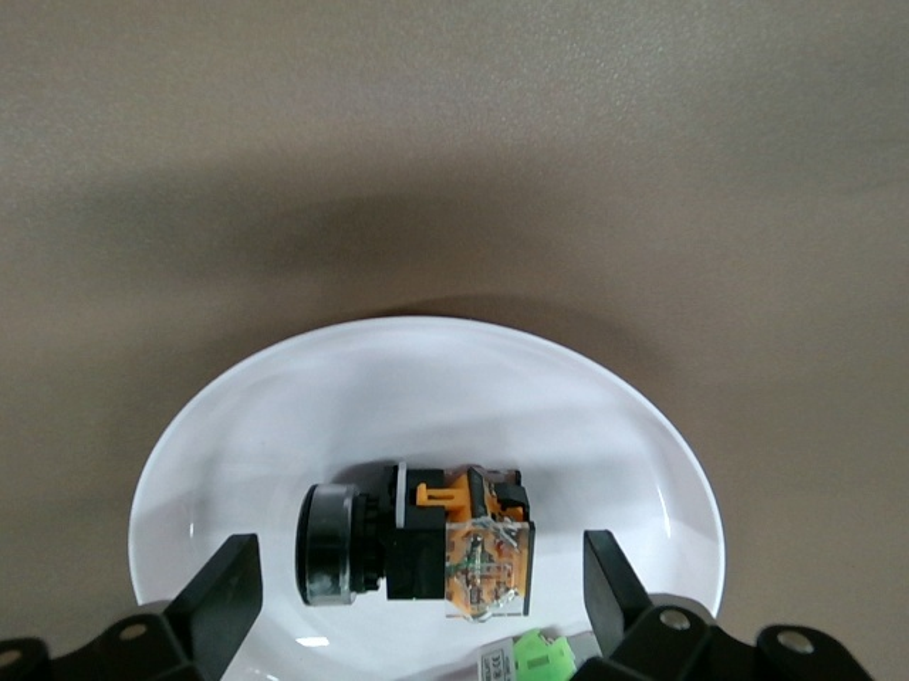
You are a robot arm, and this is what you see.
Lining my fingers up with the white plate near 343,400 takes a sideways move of 23 millimetres left.
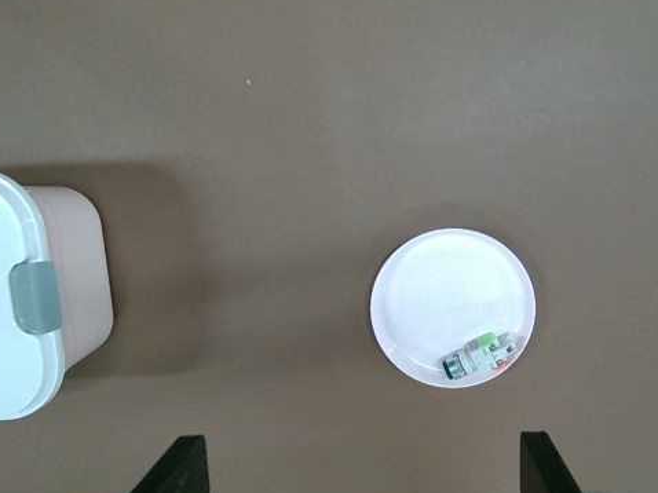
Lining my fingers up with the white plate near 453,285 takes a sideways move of 76 millimetres right.
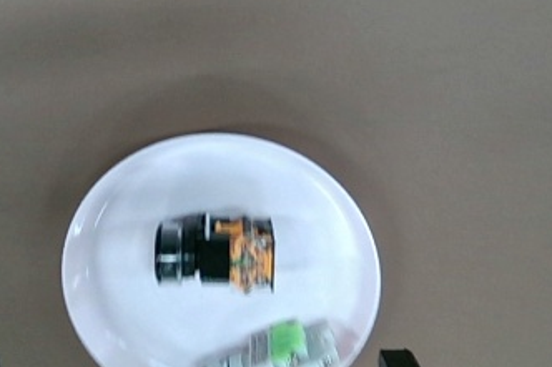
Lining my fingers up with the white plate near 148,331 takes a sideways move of 38 millimetres left.
